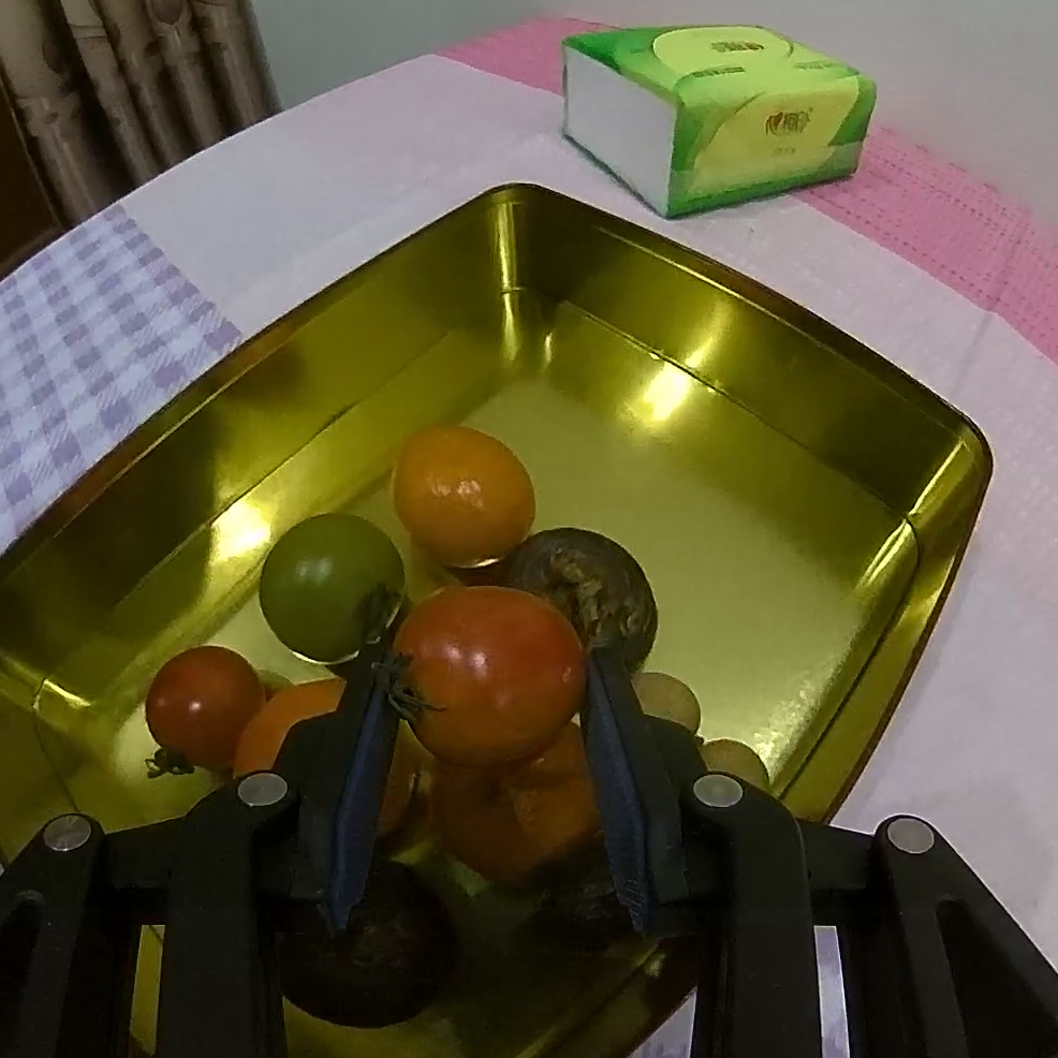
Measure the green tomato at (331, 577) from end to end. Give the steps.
Actual size ≈ 3.7 cm
Endpoints: (282, 642), (372, 524)
Size in the image = √((372 - 282)² + (642 - 524)²) = 148 px
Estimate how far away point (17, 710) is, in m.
0.153
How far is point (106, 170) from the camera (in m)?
0.844
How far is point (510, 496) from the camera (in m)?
0.166
